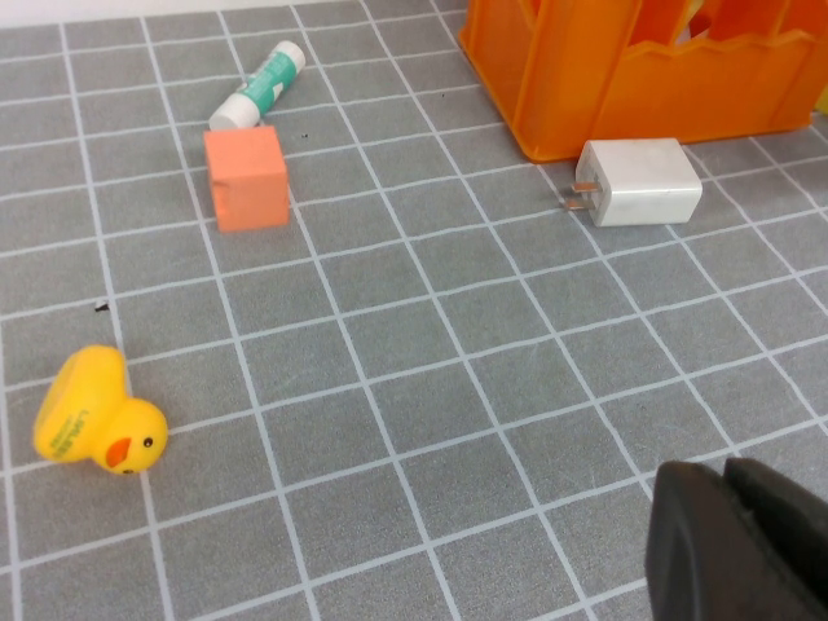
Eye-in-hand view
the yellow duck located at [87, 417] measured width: 0.044 meters
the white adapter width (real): 0.067 meters
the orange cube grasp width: 0.036 meters
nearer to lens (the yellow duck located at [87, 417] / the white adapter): The yellow duck
